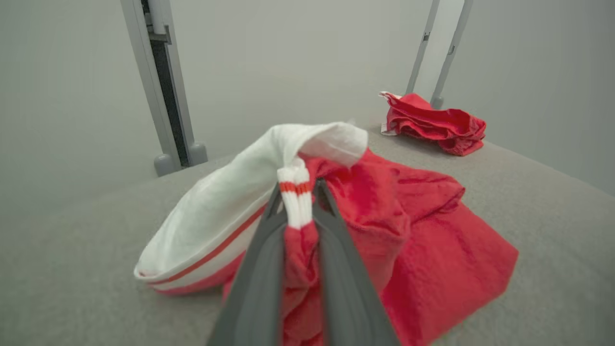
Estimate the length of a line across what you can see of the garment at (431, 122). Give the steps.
True span ≈ 15.4 cm
Opposite edges: (389, 108), (481, 140)
Span in the image = √((481 - 389)² + (140 - 108)²) = 97 px
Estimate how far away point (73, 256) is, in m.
0.176
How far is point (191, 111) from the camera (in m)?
0.549
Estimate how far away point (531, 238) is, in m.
0.228
